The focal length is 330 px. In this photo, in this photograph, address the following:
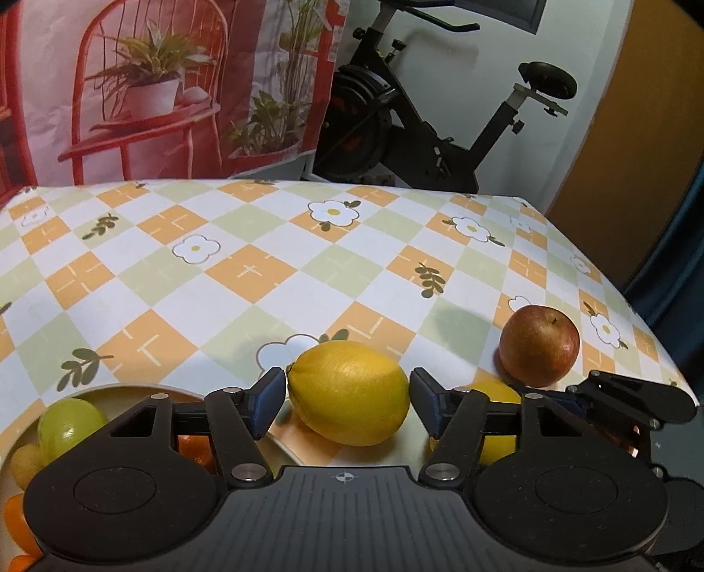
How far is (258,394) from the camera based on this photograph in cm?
10.9

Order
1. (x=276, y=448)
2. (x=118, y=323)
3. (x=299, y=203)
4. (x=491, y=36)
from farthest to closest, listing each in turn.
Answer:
(x=491, y=36), (x=299, y=203), (x=118, y=323), (x=276, y=448)

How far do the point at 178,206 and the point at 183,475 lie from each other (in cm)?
32.5

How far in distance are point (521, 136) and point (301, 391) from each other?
141.0 cm

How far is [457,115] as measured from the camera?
1195 millimetres

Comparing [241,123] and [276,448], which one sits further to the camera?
[241,123]

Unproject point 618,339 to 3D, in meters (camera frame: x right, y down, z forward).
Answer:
(0.341, 0.053, 0.305)

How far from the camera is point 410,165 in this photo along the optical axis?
1.201 metres

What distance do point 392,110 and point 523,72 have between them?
1.812 ft

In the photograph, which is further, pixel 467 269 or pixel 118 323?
pixel 467 269

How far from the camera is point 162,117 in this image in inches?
24.11

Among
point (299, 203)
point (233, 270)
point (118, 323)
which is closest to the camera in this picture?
point (118, 323)

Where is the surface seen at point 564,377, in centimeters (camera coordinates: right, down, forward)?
(19.9, 7.3, 24.6)

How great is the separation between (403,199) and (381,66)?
3.137 ft

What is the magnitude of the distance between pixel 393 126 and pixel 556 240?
918 millimetres

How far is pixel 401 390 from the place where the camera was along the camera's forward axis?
0.142 metres

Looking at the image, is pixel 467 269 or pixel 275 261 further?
pixel 467 269

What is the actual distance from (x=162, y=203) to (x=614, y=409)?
428 mm

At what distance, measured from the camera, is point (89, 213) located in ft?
0.904

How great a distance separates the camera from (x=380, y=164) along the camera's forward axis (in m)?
1.322

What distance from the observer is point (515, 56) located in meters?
0.925

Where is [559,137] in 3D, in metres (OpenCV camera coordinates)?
(0.865, -0.651, 1.017)

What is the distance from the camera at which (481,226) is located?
0.414 metres
